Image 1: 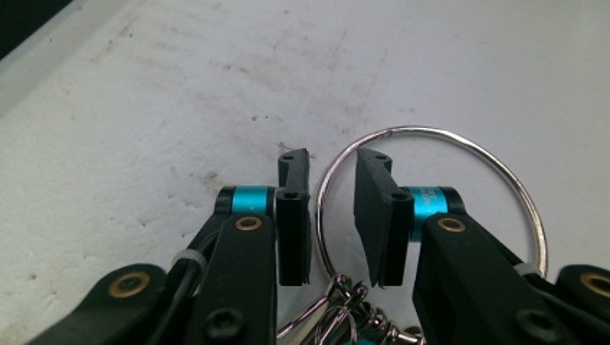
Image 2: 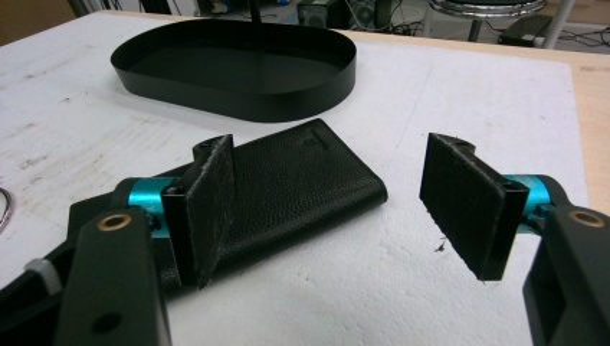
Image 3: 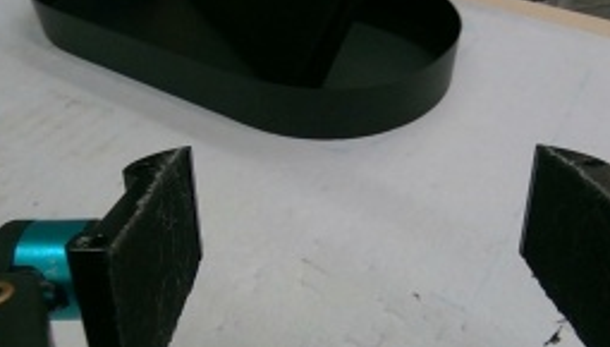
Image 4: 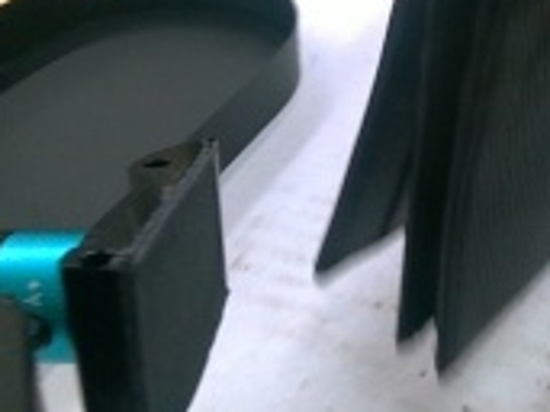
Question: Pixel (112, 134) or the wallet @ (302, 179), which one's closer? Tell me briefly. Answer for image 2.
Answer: I'd say the wallet @ (302, 179).

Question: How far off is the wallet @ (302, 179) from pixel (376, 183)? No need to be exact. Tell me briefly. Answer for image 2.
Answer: Straight line: 5 cm.

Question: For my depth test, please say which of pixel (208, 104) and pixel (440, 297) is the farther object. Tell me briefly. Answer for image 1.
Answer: That would be pixel (208, 104).

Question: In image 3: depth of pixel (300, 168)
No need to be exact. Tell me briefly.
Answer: 25 cm or so.

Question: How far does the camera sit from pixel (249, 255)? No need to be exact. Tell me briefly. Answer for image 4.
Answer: I'd estimate 26 cm.

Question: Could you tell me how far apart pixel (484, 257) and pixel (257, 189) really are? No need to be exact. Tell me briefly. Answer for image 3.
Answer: It comes to 10 cm.

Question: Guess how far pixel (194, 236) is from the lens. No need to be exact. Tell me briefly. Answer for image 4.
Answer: Around 10 cm.

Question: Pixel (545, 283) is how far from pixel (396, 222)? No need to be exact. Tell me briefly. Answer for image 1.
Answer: Approximately 3 cm.

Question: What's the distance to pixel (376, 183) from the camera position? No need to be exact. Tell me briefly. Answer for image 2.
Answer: Around 19 cm.

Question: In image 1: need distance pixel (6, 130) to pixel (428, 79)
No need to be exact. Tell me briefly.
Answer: approx 18 cm

